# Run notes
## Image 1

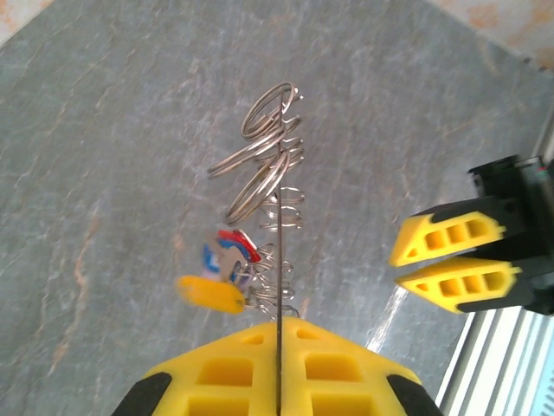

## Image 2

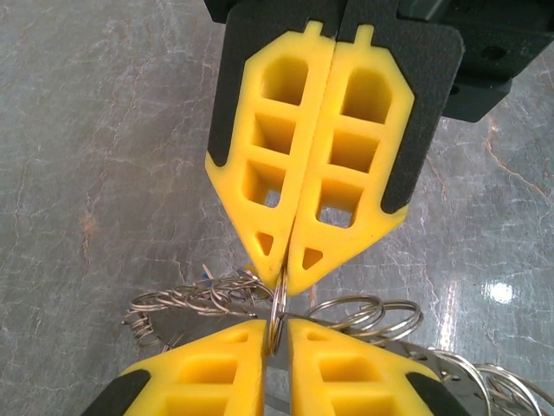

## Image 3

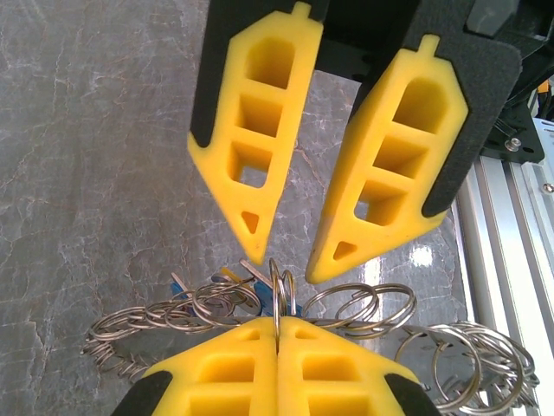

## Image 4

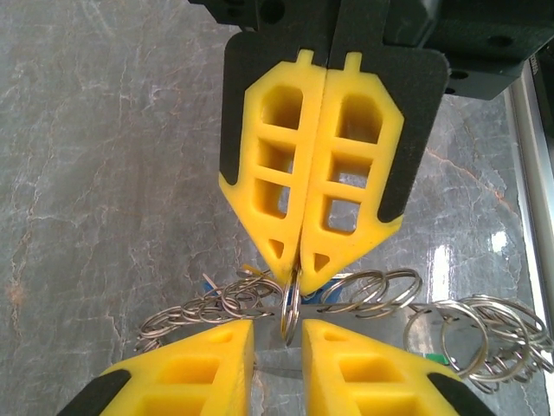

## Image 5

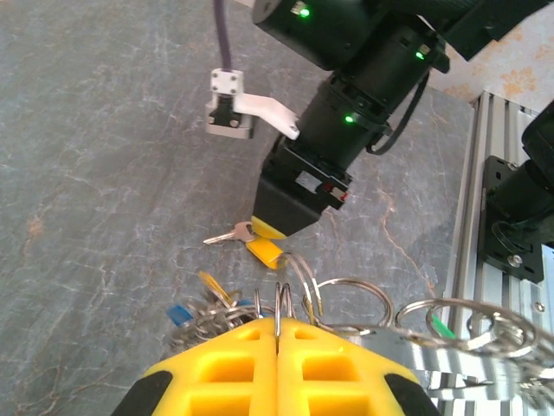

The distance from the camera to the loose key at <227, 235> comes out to 327 mm.
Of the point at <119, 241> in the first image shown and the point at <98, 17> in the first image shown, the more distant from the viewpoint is the point at <98, 17> in the first image shown.
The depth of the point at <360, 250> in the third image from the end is 87 mm.
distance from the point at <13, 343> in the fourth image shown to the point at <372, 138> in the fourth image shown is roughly 267 mm
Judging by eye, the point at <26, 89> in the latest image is 394 mm from the camera.
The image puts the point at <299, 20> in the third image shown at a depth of 74 mm.
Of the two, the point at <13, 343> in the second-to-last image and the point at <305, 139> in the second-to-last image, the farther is the point at <13, 343> in the second-to-last image.
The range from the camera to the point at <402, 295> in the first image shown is 429 mm.
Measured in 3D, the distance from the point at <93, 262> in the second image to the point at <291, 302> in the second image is 141 mm.
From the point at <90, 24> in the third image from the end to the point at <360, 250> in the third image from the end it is 389 mm.
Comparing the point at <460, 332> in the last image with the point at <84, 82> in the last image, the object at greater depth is the point at <84, 82> in the last image.
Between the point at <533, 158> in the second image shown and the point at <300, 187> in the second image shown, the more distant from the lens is the point at <533, 158> in the second image shown.
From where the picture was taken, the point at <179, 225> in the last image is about 325 mm away.
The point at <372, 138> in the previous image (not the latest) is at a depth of 96 mm.
